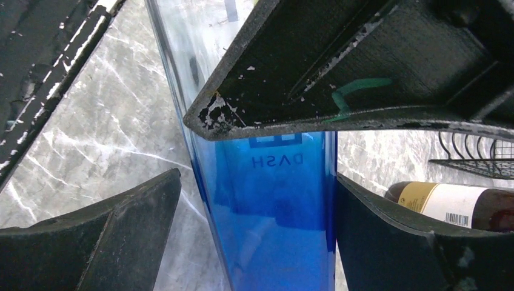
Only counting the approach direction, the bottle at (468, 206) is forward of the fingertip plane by 1.6 inches.
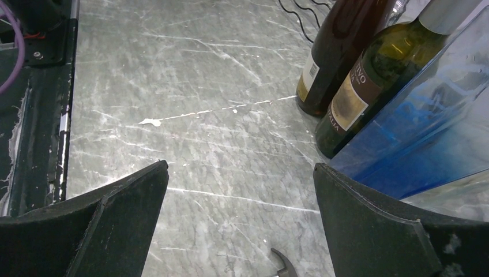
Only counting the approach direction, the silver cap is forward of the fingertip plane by 4.3 inches.
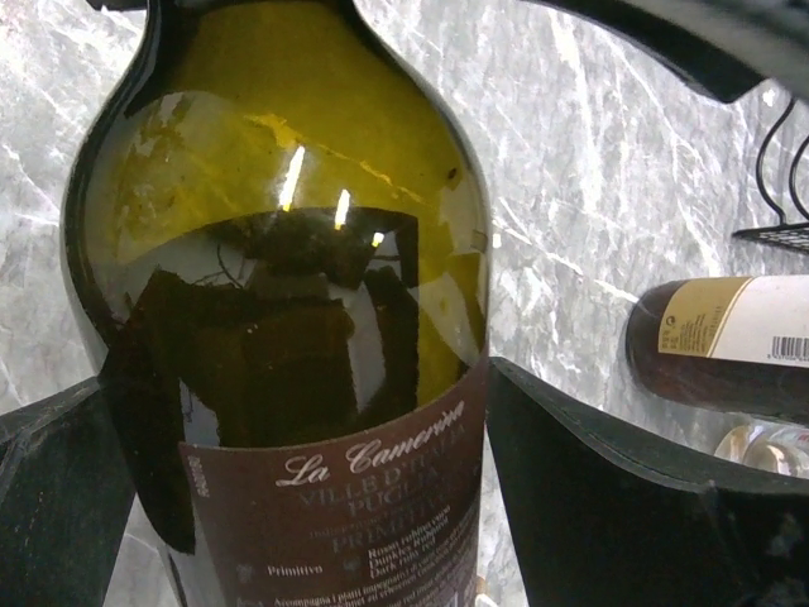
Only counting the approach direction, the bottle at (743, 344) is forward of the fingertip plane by 2.8 inches.
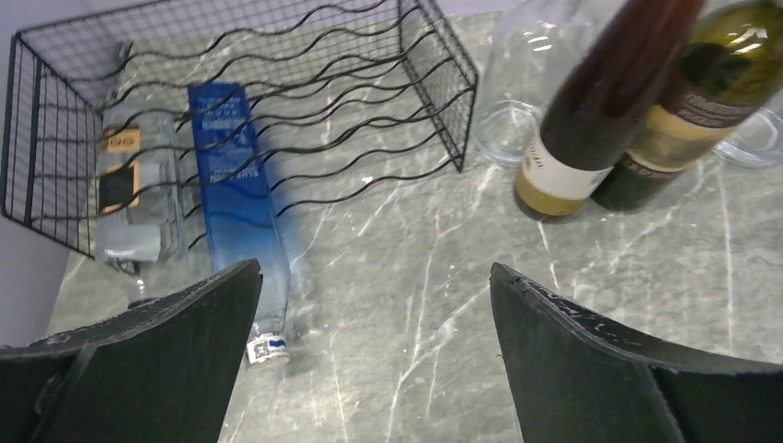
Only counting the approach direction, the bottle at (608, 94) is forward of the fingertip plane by 6.4 inches.
